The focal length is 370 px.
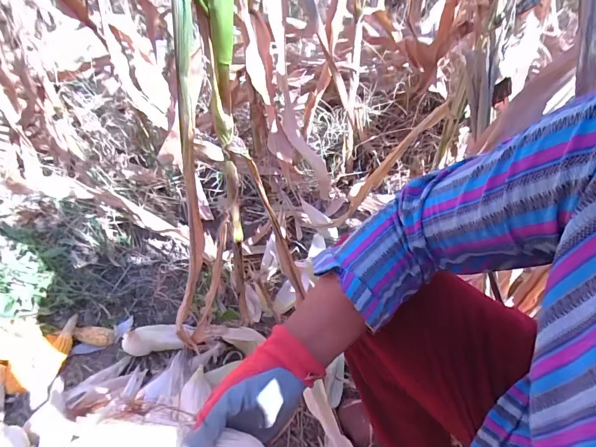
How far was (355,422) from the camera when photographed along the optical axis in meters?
0.682

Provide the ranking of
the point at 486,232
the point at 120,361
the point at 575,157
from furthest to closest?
the point at 120,361 > the point at 486,232 > the point at 575,157

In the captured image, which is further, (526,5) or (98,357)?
(98,357)

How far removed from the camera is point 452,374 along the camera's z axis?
0.495 metres

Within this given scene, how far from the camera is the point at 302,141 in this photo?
1093mm

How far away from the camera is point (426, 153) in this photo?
1.158m

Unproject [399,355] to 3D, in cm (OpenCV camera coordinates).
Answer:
(14.0, 18.5, 51.5)

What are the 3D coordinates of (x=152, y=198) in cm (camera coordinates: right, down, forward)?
(-43.8, -7.4, 108.3)

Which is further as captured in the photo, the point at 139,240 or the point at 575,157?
the point at 139,240

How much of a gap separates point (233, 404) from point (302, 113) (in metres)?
1.094

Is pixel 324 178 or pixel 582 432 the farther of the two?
pixel 324 178

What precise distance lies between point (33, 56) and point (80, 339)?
0.868m

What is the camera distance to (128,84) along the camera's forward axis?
1.067 m

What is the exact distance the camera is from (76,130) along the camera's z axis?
4.144 ft

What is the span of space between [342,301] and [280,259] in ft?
0.973

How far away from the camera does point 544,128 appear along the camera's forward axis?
248 millimetres

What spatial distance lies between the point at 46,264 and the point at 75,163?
1.072 feet

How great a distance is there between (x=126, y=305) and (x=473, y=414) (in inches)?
32.80

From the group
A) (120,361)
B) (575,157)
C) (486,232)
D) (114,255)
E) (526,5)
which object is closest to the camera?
(575,157)

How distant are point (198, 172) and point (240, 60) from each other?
21.29 inches

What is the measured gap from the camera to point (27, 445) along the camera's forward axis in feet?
2.152

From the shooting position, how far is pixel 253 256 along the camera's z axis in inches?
40.06

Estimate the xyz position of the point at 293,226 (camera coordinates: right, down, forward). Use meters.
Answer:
(-0.015, 0.008, 1.092)
